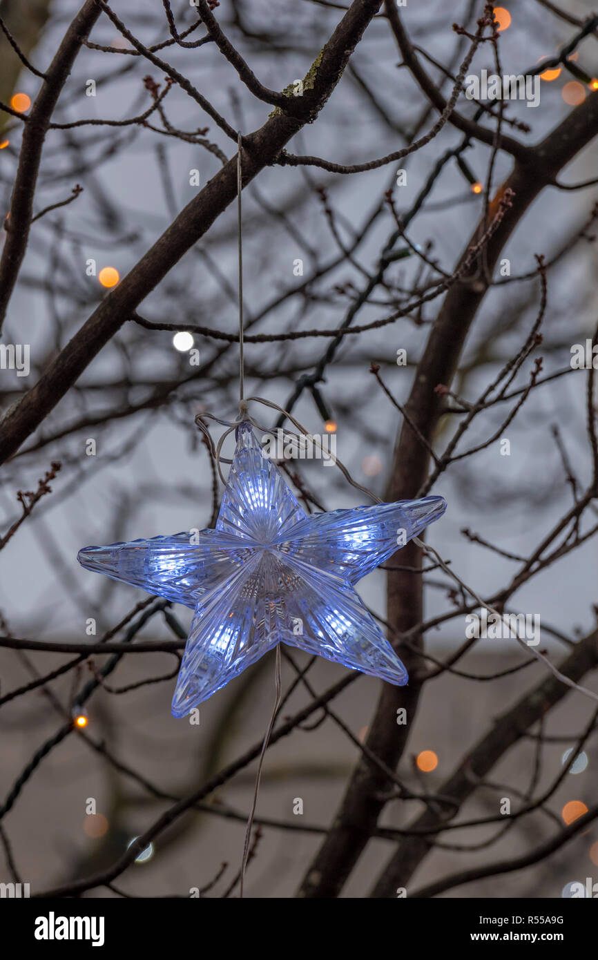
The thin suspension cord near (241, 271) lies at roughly 27.5 in from the camera.
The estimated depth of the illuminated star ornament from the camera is 26.7 in.
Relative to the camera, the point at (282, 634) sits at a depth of 26.9 in.
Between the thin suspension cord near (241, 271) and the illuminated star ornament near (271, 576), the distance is 7.2 in.
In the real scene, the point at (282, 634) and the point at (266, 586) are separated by 1.2 in, point to point.
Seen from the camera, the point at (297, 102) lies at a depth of 27.0 in.
